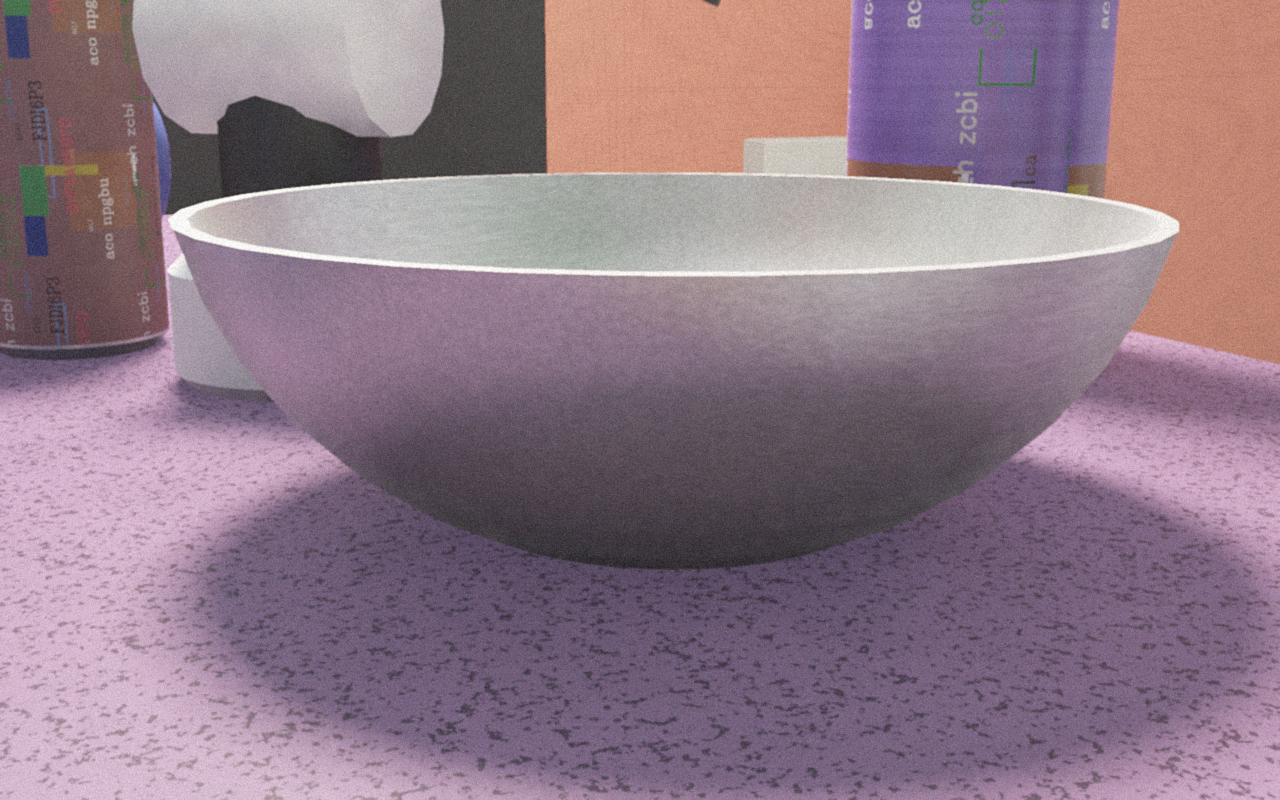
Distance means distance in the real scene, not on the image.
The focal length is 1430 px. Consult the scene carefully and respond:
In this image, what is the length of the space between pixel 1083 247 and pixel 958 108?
4.47 inches

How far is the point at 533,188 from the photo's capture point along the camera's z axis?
0.35 m

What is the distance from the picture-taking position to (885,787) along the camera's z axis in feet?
0.56

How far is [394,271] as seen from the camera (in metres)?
0.19

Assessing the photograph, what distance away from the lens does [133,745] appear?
7.14 inches

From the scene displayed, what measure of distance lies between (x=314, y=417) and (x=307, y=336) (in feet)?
0.07

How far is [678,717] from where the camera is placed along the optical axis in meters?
0.19

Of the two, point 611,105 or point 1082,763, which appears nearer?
point 1082,763

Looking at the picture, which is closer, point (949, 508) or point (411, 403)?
point (411, 403)

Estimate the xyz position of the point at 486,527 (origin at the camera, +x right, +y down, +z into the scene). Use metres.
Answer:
(-0.025, 0.021, 0.234)

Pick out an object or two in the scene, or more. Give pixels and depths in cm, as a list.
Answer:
- bowl [673, 362]: 18.9 cm

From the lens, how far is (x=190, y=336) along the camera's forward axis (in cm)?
36.9

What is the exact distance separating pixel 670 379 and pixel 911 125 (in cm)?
23.0

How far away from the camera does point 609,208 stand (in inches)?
13.98

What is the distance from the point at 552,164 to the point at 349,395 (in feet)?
9.53

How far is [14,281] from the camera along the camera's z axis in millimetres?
410

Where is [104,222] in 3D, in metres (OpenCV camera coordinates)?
(-0.155, -0.051, 0.412)

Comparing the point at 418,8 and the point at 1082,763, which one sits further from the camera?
the point at 418,8
